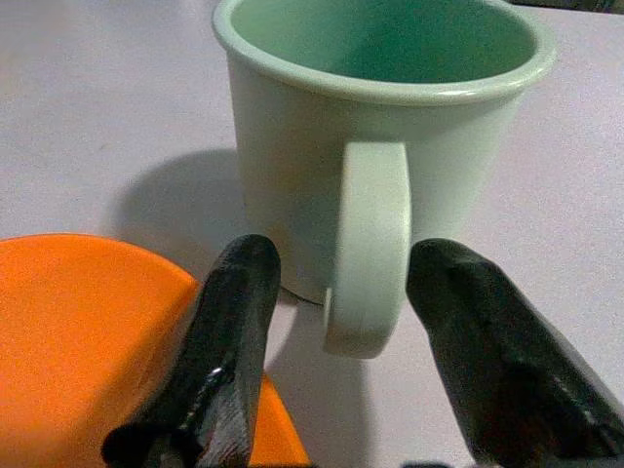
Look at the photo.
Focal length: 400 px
What's the spatial distance between the surface at (317, 402) and the pale green mug at (381, 128)? Report lengths in millimeters. Reply in plain English. A string stretched from the surface at (317, 402) to the pale green mug at (381, 128) would measure 80 mm.
From where this photo was taken, how far away is the pale green mug at (381, 128)? Report lengths in millimeters. Reply in plain English. The camera's distance to the pale green mug at (381, 128) comes out to 82 mm.
Work out whether the surface at (18, 242) or the surface at (290, 115) is the more distant one. Reply in plain English. Of the surface at (18, 242) and the surface at (290, 115), the one with the larger depth is the surface at (18, 242).
